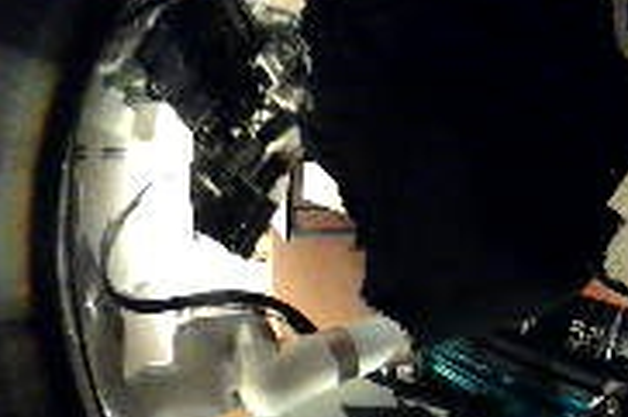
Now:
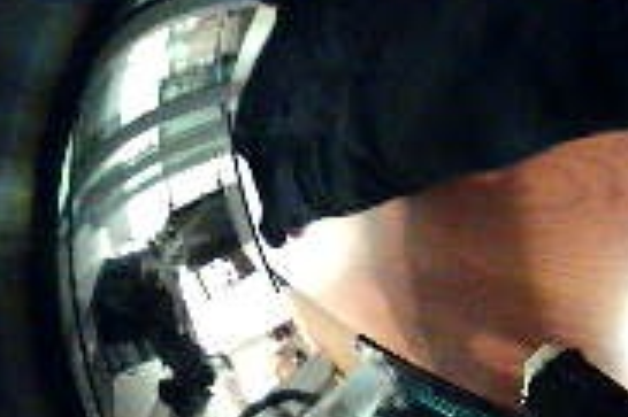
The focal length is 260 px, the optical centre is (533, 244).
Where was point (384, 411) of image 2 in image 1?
[383, 377]
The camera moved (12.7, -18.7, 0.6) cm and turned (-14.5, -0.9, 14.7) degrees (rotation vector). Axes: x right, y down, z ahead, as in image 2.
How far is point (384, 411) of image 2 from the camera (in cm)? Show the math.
Same point in image 1: (383, 377)
Lens distortion: too large to triangulate
Estimated depth: about 50.3 cm
